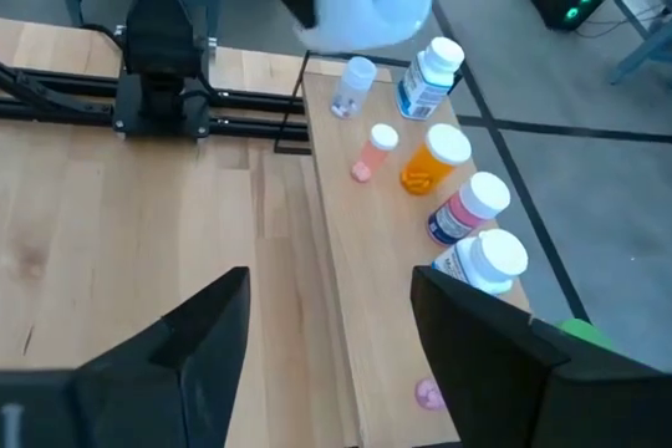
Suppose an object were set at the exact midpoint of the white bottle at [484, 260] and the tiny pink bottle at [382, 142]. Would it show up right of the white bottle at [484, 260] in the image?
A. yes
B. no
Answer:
B.
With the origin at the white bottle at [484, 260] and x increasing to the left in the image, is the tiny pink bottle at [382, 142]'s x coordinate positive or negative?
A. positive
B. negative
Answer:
A.
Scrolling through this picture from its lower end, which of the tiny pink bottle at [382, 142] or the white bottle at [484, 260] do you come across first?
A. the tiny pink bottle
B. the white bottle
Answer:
B.
